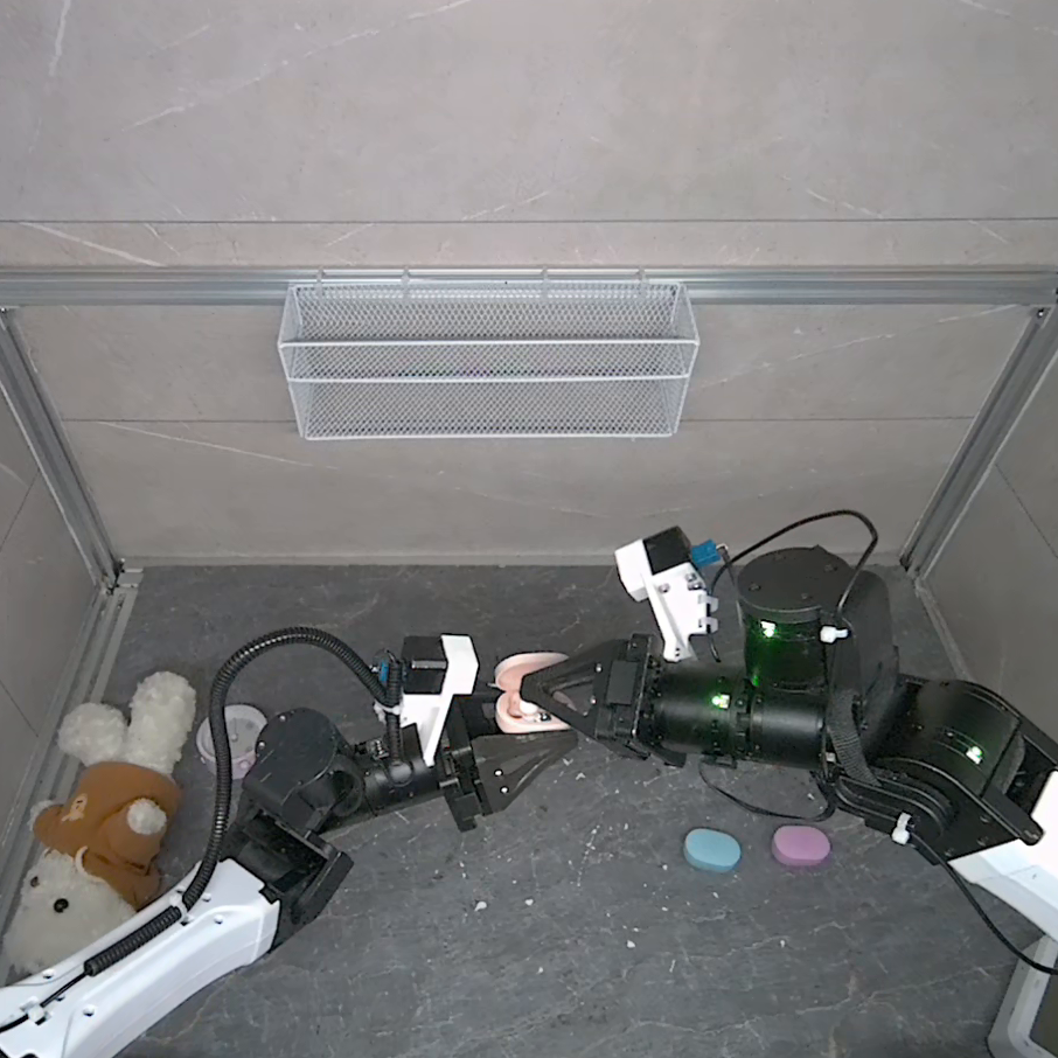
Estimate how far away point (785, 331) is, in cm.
99.6
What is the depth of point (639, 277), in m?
0.92
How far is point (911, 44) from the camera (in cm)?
77.6
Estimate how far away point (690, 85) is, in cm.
79.6
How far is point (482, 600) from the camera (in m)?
1.19
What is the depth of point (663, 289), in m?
0.92
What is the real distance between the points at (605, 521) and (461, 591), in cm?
22.8
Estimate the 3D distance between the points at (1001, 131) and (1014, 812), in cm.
76.9
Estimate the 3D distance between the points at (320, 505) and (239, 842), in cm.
68.3
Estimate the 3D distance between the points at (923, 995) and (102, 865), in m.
0.83
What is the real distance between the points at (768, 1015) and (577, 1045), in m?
0.19
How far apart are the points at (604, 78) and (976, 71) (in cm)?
35.0
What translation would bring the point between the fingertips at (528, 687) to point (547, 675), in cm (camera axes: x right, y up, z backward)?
1.1, 0.9, 1.7
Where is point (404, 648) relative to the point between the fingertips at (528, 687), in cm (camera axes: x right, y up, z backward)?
-8.4, 2.6, 0.5
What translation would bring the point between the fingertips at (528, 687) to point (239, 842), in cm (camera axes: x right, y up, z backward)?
-20.2, -11.0, -1.6
